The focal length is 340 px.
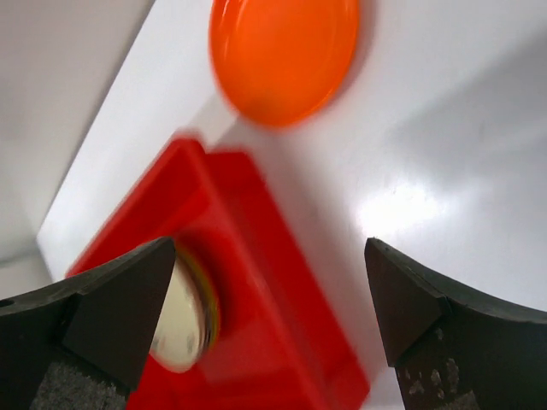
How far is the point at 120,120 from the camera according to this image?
1.578ft

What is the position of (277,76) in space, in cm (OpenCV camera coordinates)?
(-0.3, -11.1, 29.4)

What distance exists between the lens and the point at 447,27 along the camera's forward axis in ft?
0.69

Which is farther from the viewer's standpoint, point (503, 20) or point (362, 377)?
point (362, 377)

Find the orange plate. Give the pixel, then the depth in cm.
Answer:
(286, 51), 28.4 cm

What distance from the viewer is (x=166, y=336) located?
407mm

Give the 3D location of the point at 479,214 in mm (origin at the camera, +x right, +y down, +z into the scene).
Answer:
(132, 8, 220)

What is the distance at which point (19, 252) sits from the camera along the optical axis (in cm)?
86.4

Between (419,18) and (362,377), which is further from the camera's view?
(362,377)

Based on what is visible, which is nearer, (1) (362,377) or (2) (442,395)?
(2) (442,395)

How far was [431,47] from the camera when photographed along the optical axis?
8.62 inches

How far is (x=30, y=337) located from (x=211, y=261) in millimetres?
350

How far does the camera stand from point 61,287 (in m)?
0.09

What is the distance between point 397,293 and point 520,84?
0.17 metres

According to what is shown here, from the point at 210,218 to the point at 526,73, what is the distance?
0.32 meters

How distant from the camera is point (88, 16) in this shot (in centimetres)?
36.8

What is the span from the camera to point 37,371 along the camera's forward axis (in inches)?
2.66

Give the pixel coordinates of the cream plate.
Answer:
[184,317]

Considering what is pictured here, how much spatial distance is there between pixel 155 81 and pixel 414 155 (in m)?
0.33
